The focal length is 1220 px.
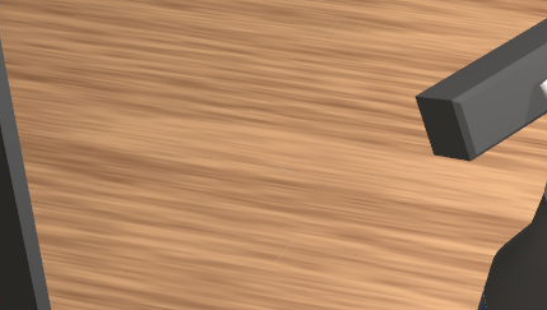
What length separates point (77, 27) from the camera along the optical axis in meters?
1.04

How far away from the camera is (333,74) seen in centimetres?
101.8

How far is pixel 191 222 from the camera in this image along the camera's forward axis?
912 millimetres

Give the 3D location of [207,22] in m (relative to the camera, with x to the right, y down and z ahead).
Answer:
(-0.057, -0.114, 1.054)

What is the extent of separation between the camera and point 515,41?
482 mm

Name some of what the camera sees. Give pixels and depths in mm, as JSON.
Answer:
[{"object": "bottle", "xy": [532, 304], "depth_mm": 700}]

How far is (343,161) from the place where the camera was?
0.96 metres

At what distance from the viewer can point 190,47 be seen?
1033 mm

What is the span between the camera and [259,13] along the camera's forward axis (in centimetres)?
106.4

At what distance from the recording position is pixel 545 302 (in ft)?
2.29
